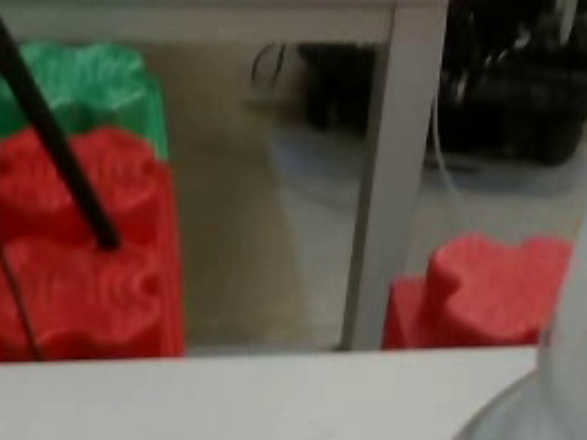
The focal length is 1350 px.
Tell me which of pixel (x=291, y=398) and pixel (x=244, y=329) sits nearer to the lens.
pixel (x=291, y=398)
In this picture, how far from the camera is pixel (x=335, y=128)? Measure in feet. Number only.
6.8
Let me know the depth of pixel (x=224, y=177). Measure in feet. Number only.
6.4
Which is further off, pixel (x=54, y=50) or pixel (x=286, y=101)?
pixel (x=286, y=101)
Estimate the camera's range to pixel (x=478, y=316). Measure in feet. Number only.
2.9
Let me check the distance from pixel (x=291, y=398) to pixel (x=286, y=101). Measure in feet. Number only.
4.8
